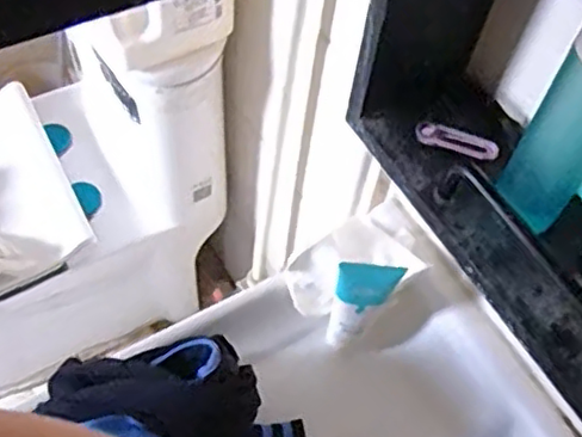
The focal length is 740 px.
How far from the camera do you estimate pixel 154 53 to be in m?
0.880

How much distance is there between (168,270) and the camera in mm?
1326

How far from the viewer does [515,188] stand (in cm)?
48.6

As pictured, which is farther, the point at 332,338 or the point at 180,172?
the point at 180,172

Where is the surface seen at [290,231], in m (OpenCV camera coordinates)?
(-0.001, 0.018, 1.085)

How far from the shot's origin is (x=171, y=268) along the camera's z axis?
1325 millimetres

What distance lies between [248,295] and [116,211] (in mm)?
526

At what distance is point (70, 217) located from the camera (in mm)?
1224

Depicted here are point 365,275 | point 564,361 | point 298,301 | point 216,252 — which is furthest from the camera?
point 216,252

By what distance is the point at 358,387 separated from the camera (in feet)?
2.485

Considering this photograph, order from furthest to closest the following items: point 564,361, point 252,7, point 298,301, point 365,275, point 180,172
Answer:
point 180,172, point 252,7, point 298,301, point 365,275, point 564,361

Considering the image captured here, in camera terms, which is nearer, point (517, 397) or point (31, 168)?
point (517, 397)

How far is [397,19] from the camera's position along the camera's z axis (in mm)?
473

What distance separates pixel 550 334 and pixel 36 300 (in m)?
0.945

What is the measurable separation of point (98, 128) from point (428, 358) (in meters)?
0.769

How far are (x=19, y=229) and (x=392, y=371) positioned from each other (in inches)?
28.38

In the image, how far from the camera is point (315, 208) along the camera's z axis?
3.484ft

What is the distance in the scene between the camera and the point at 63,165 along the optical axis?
1.277m

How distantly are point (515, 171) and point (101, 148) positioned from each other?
0.910 metres

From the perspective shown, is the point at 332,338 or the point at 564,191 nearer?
the point at 564,191

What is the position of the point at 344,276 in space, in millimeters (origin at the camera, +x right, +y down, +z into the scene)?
(47, 52, 664)

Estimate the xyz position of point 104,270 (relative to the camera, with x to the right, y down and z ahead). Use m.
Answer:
(-0.315, 0.087, 1.240)
